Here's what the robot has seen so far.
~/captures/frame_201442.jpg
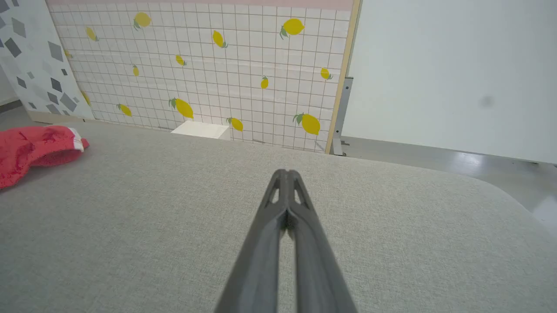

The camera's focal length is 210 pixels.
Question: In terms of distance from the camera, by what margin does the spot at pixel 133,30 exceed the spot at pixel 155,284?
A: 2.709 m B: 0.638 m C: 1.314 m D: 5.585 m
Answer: B

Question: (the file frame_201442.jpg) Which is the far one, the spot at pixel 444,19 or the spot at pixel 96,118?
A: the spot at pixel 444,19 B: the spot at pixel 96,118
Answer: B

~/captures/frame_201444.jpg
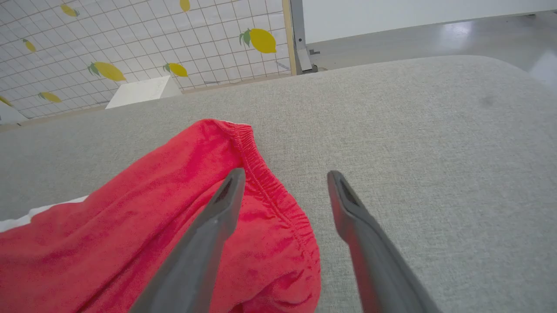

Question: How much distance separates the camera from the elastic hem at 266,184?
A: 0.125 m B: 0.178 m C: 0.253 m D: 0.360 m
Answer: B

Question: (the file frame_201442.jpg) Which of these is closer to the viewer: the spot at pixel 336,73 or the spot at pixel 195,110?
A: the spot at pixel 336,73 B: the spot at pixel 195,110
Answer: A

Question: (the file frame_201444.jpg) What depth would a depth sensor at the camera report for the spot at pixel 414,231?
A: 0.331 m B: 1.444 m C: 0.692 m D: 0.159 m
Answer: D

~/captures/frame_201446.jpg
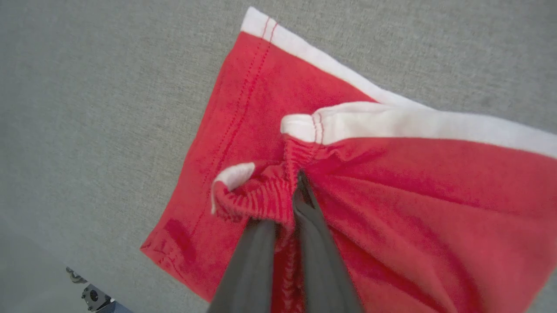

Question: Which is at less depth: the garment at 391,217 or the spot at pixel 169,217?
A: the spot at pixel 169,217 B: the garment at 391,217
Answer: B

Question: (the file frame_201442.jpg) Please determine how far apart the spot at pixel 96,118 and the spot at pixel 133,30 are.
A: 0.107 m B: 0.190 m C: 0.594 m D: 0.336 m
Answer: C

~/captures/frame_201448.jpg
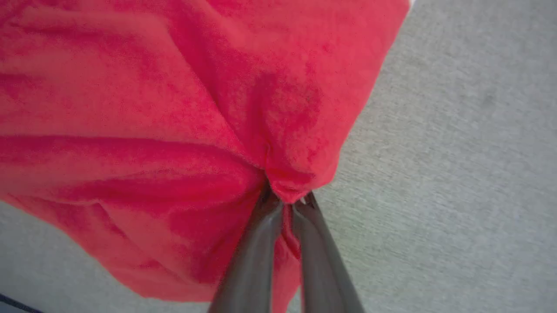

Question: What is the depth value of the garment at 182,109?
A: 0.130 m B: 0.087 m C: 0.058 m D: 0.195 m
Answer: B

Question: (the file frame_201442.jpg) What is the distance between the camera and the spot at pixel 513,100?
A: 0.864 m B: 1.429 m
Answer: A

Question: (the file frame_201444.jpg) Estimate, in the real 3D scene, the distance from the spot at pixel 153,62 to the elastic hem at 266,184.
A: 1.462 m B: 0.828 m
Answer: B

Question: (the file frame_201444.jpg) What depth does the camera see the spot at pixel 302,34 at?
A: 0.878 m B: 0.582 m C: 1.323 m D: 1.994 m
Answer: A

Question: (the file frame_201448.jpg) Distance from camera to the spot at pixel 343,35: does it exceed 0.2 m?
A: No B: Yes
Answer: A

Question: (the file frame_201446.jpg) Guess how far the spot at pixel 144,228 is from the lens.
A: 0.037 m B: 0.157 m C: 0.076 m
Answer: B

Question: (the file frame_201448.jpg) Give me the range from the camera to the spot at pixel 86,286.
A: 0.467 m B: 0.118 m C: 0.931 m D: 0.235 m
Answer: B

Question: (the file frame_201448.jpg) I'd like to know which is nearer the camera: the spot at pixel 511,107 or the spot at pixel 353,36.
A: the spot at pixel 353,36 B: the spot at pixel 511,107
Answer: A

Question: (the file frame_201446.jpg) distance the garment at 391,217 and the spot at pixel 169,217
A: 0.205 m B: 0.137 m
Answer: B

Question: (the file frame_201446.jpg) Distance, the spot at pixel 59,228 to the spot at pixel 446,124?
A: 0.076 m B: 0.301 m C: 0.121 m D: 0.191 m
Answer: B

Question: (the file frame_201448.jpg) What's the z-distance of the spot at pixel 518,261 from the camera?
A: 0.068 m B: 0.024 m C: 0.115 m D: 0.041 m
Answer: C

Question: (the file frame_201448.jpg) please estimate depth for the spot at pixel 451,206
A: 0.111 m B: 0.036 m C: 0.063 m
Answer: A

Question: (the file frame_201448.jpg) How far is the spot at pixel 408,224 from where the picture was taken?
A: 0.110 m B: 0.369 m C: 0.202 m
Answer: A

